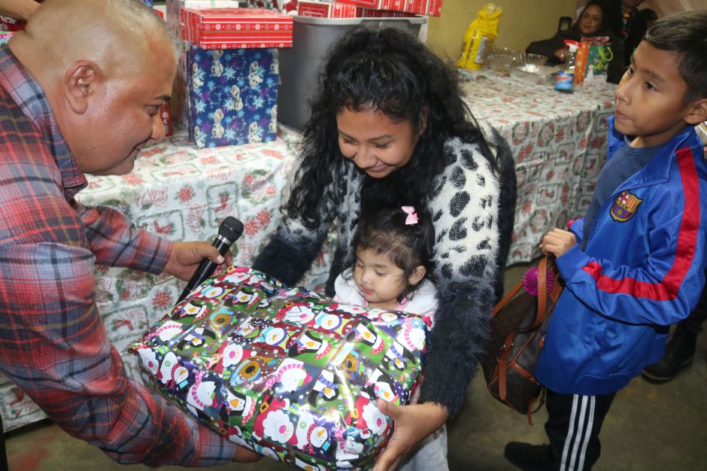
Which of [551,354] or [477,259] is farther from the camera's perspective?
[551,354]

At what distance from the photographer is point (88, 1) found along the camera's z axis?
833 mm

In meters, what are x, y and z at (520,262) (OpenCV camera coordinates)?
(0.96, 0.16, 3.12)

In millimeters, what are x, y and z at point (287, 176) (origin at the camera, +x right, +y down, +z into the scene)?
(-220, -197, 1813)

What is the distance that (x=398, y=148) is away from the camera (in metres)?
1.21

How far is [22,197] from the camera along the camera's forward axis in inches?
28.6

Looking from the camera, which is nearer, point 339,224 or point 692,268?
point 692,268

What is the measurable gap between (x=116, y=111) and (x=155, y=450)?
59cm

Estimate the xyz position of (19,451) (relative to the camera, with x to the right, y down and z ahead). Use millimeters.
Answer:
(-1123, 726, 1827)

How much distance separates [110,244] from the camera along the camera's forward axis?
3.96 feet

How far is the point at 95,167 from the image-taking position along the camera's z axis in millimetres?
929

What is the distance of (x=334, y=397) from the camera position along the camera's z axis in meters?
0.89

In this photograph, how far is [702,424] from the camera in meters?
2.16

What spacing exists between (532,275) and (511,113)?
1367mm

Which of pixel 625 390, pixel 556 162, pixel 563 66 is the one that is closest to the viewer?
pixel 625 390

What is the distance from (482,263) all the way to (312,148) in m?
0.55

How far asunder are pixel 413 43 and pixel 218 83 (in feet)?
2.57

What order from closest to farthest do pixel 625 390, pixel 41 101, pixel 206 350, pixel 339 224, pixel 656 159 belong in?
1. pixel 41 101
2. pixel 206 350
3. pixel 656 159
4. pixel 339 224
5. pixel 625 390

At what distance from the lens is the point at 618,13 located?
3.74m

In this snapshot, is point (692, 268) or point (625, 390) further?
point (625, 390)

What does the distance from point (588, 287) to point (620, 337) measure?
177mm

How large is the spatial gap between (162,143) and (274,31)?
54 cm

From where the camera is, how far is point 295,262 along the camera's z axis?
4.70 ft
